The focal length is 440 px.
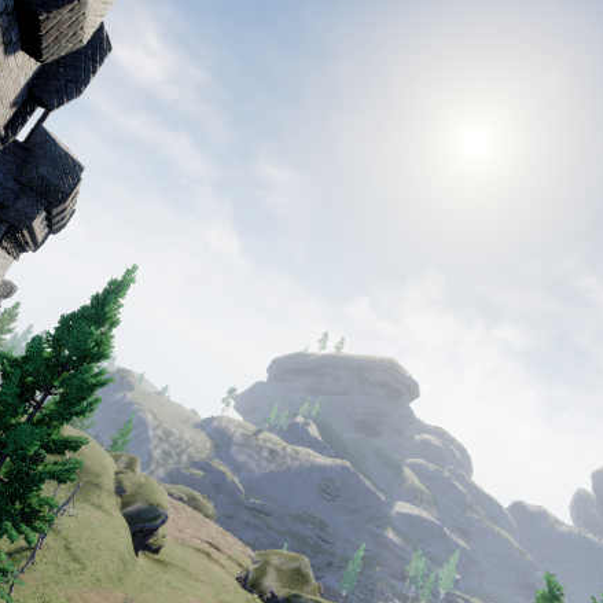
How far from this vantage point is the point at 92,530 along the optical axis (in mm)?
37066

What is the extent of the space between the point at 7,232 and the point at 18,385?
6.00 meters

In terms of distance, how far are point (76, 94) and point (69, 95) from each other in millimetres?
141

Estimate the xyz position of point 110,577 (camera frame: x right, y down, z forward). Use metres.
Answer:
(-12.97, 19.36, 31.76)

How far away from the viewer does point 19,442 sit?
13.9 m

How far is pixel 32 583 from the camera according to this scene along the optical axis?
2636 centimetres

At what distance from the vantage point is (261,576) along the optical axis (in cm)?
4619

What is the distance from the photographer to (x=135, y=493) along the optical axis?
49403 mm

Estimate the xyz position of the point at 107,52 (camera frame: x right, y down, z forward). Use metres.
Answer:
(-3.58, -4.71, 9.15)

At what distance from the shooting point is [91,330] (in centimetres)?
1528

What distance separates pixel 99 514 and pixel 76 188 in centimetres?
3384

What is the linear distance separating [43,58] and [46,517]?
1501 cm

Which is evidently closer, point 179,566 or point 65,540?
point 65,540

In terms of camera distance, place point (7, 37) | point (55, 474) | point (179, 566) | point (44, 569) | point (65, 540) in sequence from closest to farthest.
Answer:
point (7, 37), point (55, 474), point (44, 569), point (65, 540), point (179, 566)

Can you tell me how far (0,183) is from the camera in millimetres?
16467

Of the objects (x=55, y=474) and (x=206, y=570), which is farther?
(x=206, y=570)

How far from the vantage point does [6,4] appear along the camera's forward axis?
5665 mm

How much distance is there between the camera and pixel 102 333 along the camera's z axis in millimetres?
16095

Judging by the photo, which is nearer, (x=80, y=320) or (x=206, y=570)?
(x=80, y=320)

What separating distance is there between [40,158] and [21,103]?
30.6 ft

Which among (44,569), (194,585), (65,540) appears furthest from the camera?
(194,585)

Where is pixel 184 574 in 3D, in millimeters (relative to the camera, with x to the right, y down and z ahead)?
(-10884, 26580, 43172)

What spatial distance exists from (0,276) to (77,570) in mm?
19694
